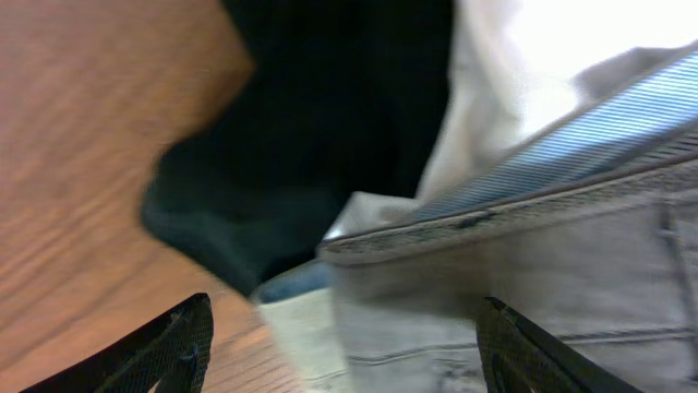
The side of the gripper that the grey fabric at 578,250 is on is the right.
